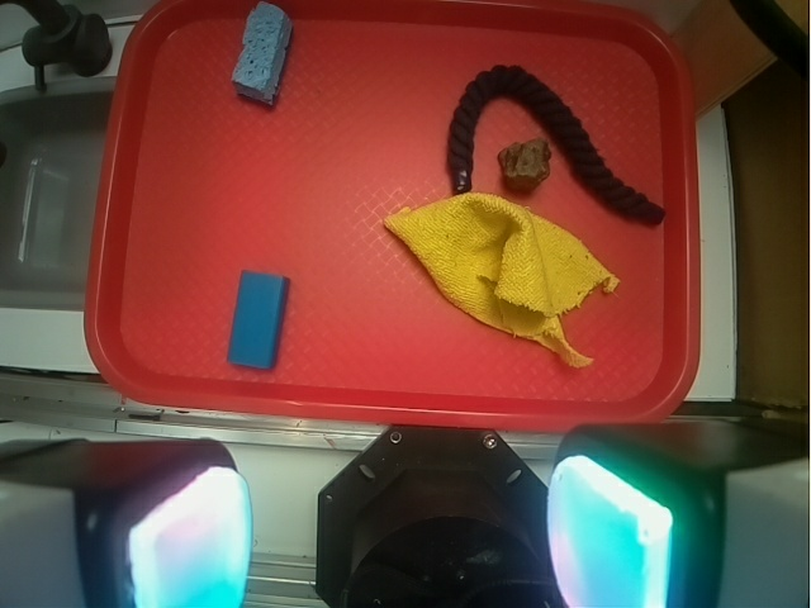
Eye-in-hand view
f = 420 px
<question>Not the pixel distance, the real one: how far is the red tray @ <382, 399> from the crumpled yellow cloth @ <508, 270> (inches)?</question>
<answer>about 4.5 in</answer>
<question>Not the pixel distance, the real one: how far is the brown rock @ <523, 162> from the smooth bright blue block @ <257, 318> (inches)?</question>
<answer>about 7.8 in</answer>
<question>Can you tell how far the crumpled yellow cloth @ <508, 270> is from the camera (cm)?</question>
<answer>about 25.6 cm</answer>
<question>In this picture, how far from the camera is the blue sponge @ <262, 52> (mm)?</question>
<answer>about 275 mm</answer>
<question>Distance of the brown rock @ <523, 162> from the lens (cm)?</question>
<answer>about 26.6 cm</answer>
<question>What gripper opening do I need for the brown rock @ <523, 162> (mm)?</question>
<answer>about 31 mm</answer>
